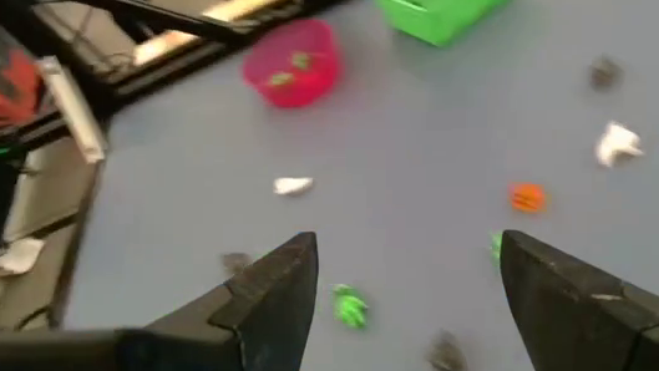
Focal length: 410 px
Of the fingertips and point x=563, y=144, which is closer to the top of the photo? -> Point x=563, y=144
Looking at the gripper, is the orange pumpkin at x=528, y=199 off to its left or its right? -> Right
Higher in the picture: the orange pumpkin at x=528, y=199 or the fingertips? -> The orange pumpkin at x=528, y=199
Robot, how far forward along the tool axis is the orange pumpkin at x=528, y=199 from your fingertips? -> 18.4 centimeters
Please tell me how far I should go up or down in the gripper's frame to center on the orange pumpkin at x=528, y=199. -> Down 5.7 centimeters
